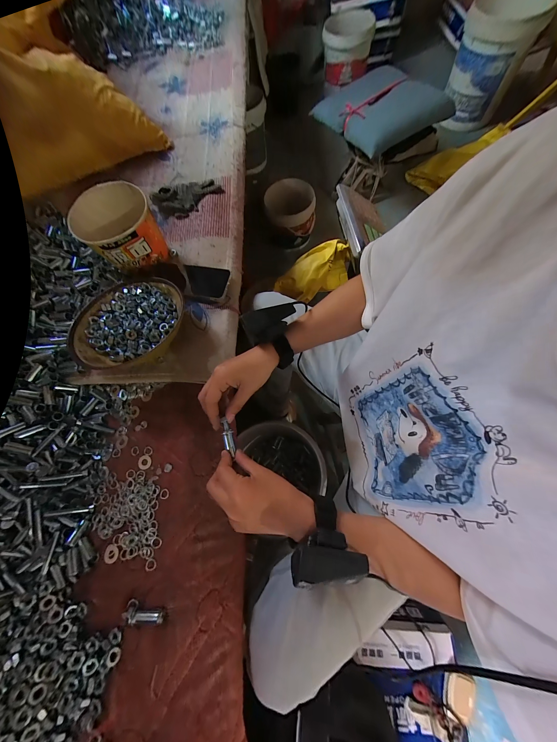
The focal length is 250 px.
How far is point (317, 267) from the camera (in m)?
0.716
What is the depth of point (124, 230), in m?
0.435
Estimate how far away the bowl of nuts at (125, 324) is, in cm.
43.7
